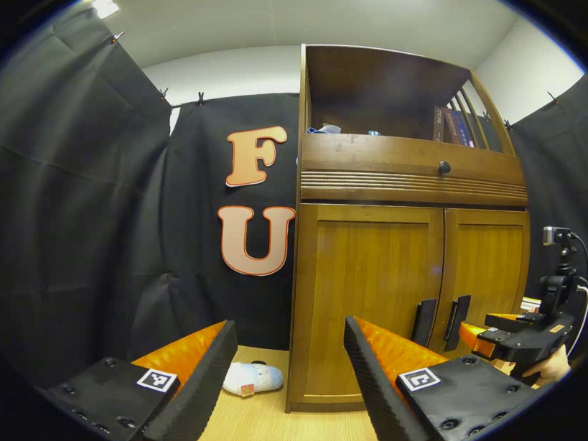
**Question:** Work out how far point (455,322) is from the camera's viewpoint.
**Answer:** Approx. 290 millimeters.

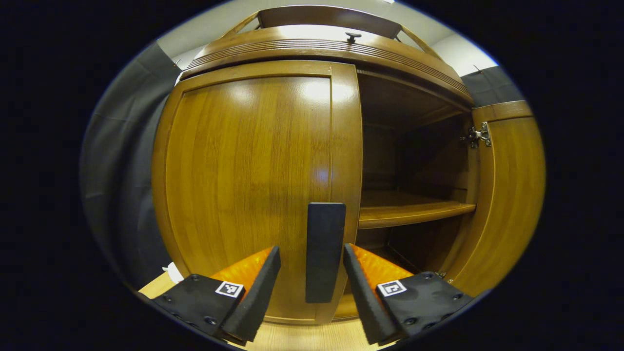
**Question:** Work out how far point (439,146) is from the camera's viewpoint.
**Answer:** Approx. 281 millimeters.

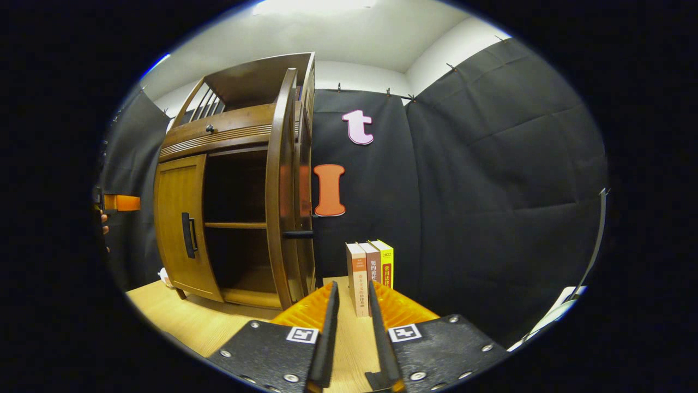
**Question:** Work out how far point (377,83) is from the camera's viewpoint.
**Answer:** Approx. 1827 millimeters.

